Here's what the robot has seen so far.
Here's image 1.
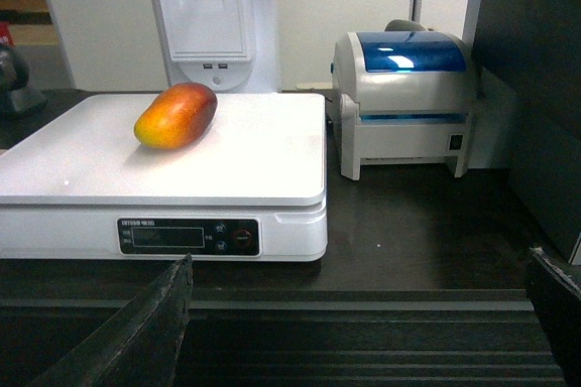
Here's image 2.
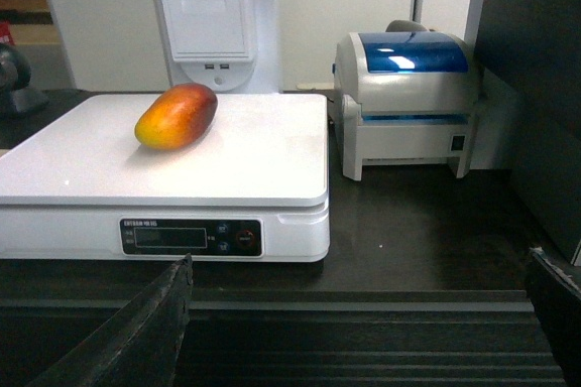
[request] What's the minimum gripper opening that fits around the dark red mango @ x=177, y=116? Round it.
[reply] 2 in
